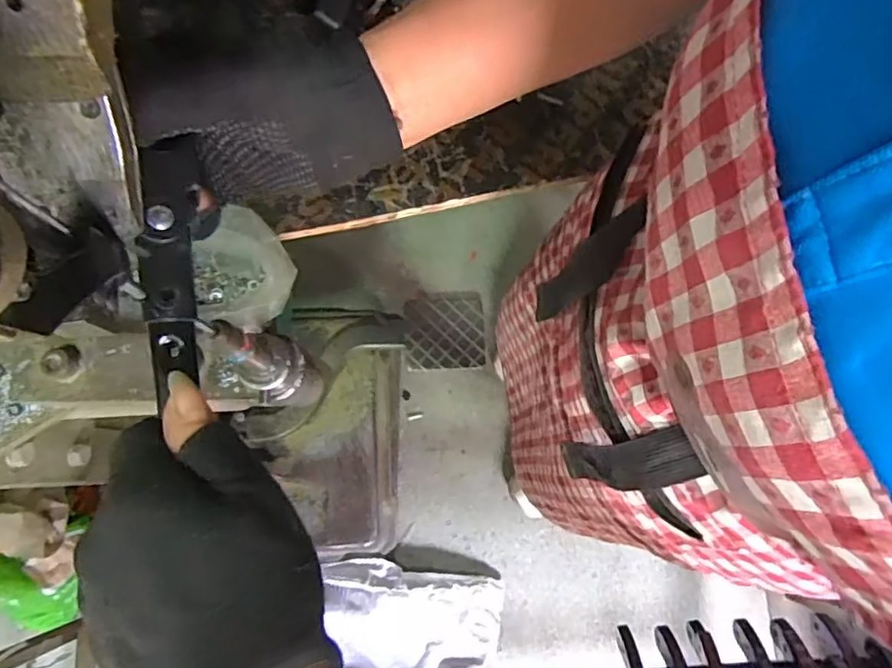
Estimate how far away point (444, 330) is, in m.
1.144
